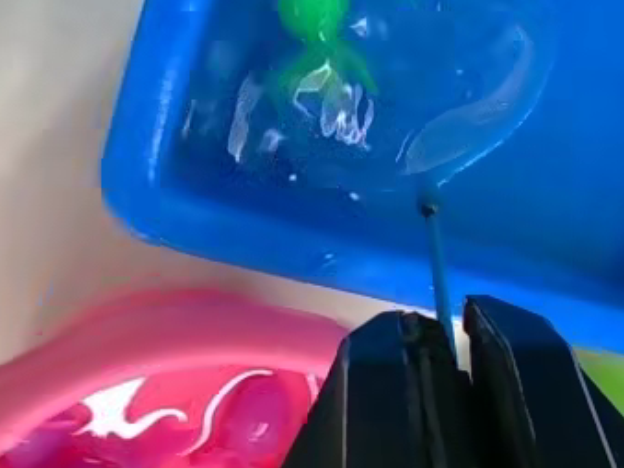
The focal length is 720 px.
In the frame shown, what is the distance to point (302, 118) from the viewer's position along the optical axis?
18.1 centimetres

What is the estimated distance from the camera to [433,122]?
0.190 meters

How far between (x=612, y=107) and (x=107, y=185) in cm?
15.7

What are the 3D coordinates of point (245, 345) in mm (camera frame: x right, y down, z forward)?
(-12, 21, 138)

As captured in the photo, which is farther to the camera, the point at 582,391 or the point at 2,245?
the point at 2,245

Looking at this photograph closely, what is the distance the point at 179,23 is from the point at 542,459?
3.56 inches

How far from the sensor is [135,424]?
0.188 meters

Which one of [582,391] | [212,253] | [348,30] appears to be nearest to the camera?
[582,391]

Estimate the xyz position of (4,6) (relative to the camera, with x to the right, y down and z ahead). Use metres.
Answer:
(-0.070, -0.052, 0.177)

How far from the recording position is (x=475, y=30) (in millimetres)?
192

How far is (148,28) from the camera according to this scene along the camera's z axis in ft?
0.394

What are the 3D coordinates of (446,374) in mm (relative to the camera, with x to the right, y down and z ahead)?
(14, 15, 73)

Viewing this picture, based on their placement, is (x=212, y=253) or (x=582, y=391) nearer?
(x=582, y=391)

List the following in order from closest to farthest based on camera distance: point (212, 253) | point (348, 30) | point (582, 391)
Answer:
1. point (582, 391)
2. point (212, 253)
3. point (348, 30)

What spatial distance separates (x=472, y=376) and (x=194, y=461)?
0.136m

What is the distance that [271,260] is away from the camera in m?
0.128

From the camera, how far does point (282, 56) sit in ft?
0.586

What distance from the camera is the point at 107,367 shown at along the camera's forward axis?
5.08 inches

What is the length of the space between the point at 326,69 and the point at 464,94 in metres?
0.040

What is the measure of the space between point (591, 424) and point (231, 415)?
0.143m

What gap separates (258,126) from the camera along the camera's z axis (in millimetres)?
181

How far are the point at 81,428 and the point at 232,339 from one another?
6.8 cm

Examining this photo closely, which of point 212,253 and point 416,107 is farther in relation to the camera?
point 416,107
